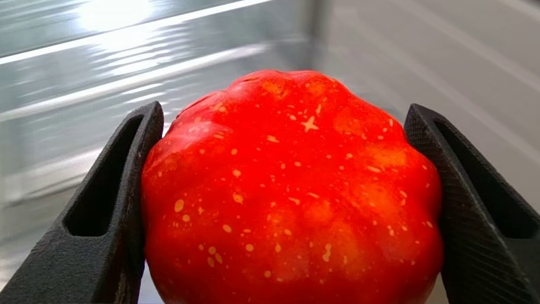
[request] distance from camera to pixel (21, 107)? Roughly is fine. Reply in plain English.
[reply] The depth of pixel (21, 107) is 52 cm.
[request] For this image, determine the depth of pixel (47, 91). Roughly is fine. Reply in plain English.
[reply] From the look of it, pixel (47, 91) is 52 cm from the camera.
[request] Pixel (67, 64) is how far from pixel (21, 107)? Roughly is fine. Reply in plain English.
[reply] The real-world distance between pixel (21, 107) and pixel (67, 64) is approximately 9 cm.
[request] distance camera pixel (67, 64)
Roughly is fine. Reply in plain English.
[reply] Along the camera's viewing axis, pixel (67, 64) is 51 cm out.
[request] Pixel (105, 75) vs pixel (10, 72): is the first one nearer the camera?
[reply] No
